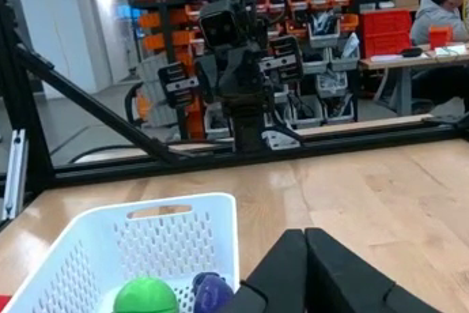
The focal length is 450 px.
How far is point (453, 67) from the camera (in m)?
2.226
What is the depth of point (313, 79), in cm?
200.4
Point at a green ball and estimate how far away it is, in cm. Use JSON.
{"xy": [146, 304], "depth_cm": 33.1}
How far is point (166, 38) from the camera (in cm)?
223.4
